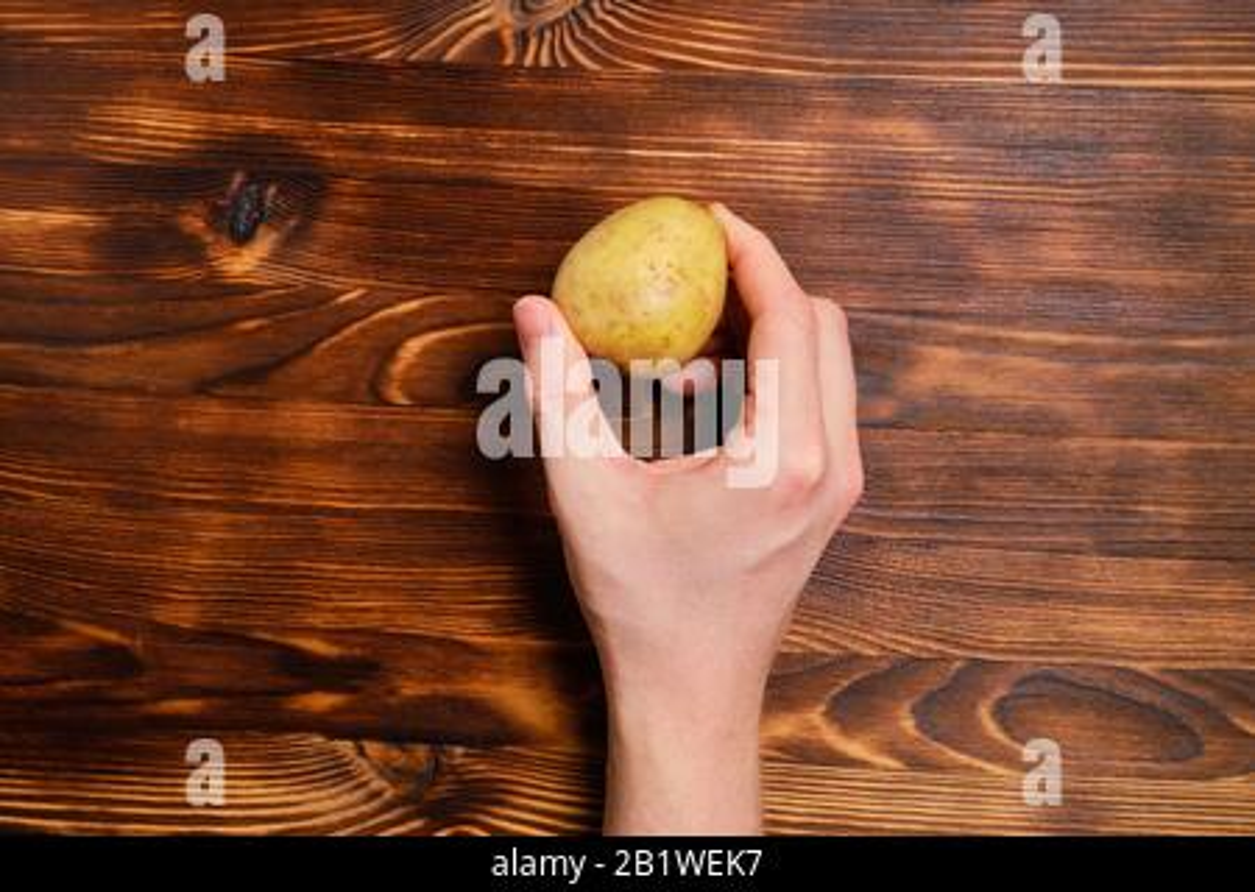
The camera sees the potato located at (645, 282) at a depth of 27 in.
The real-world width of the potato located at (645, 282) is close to 2 in.
